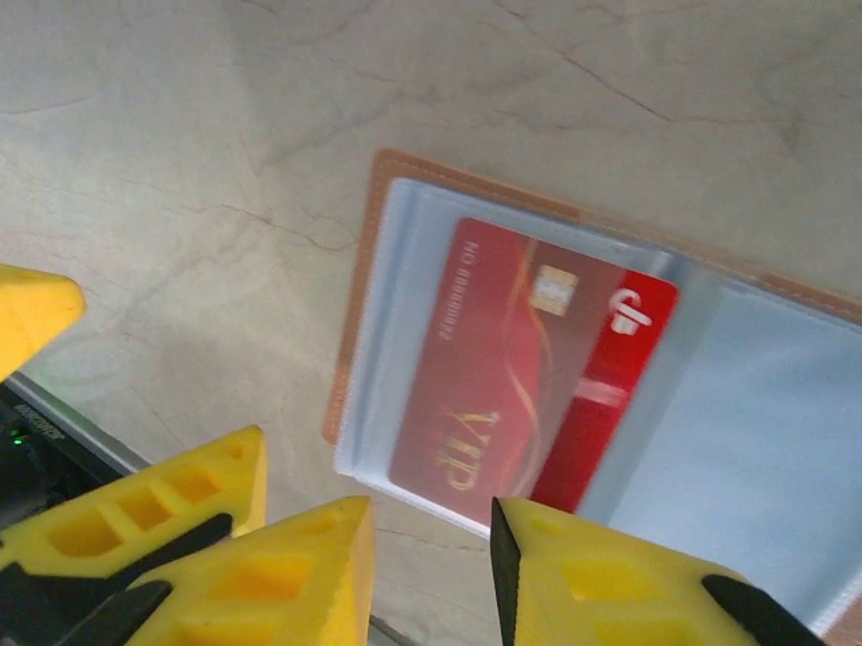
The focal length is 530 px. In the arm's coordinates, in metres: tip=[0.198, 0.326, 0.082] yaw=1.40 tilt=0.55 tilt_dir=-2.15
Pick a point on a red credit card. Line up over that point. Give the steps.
Red credit card: at (543, 329)
Going straight down, the gripper lands at: (534, 412)
Offset right in the image ~ 0.002 m
Offset up in the image ~ 0.023 m
Image right, in the arm's axes = (cos(yaw), sin(yaw)) = (cos(1.40), sin(1.40)) = (0.170, 0.985)
Image up, in the arm's axes = (-sin(yaw), cos(yaw)) = (-0.985, 0.170)
Move = offset right * image right + offset up * image up = 0.002 * (0.170, 0.985) + 0.023 * (-0.985, 0.170) = (-0.022, 0.006) m
Goal = tip + move = (0.198, 0.326) + (-0.022, 0.006) = (0.176, 0.332) m
Distance to move = sqrt((-0.022)**2 + 0.006**2) = 0.023 m
Lined up to begin with (within 0.02 m)? 0.023 >= 0.02, so no
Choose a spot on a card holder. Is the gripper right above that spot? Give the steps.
Card holder: at (729, 464)
Going straight down, the gripper lands at: (534, 412)
Offset right in the image ~ 0.046 m
Offset up in the image ~ -0.006 m
Image right, in the arm's axes = (cos(yaw), sin(yaw)) = (cos(1.40), sin(1.40)) = (0.170, 0.985)
Image up, in the arm's axes = (-sin(yaw), cos(yaw)) = (-0.985, 0.170)
Move = offset right * image right + offset up * image up = 0.046 * (0.170, 0.985) + (-0.006) * (-0.985, 0.170) = (0.014, 0.044) m
Goal = tip + move = (0.198, 0.326) + (0.014, 0.044) = (0.212, 0.370) m
Distance to move = sqrt(0.014**2 + 0.044**2) = 0.046 m
Lined up (within 0.02 m)? 0.046 >= 0.02, so no
